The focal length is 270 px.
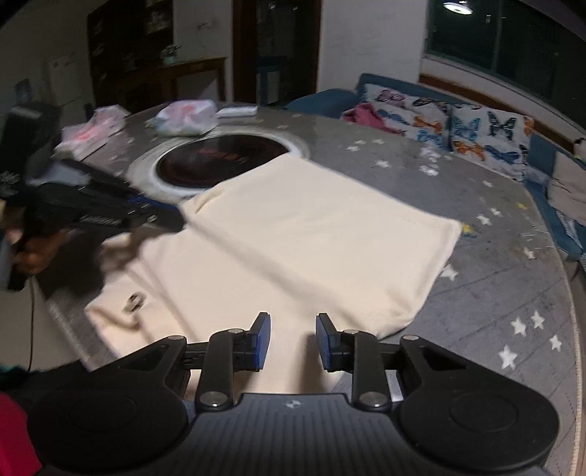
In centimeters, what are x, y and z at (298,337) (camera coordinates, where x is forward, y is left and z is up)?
(18.1, -0.3, -5.8)

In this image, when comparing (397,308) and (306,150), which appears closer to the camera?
(397,308)

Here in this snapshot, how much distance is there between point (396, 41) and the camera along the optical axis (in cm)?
140.1

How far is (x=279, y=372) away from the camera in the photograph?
16.4 cm

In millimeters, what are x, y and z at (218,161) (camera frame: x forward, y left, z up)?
(424, 126, 154)

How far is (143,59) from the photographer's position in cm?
238.0

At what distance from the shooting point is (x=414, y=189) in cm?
37.2

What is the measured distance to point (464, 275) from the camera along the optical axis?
0.245m

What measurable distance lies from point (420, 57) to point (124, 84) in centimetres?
255.5

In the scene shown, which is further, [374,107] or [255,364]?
[374,107]

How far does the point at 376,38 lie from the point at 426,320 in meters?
2.103

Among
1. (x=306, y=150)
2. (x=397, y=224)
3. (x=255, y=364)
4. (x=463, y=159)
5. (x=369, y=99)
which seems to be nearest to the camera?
(x=255, y=364)

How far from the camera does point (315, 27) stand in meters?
1.559

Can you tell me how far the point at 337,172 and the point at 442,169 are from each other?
23.0 centimetres

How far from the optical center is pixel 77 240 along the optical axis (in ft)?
0.865

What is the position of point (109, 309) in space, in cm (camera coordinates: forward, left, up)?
(17.5, 14.5, -4.4)

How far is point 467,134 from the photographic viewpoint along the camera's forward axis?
1.369m

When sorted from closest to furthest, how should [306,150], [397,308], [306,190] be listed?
[397,308] < [306,190] < [306,150]

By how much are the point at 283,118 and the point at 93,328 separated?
606 millimetres

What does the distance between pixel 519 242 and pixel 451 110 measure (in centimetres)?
159.6

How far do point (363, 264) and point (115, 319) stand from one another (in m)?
0.220

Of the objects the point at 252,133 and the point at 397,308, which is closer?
the point at 397,308

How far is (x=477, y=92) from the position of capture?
148.3 cm
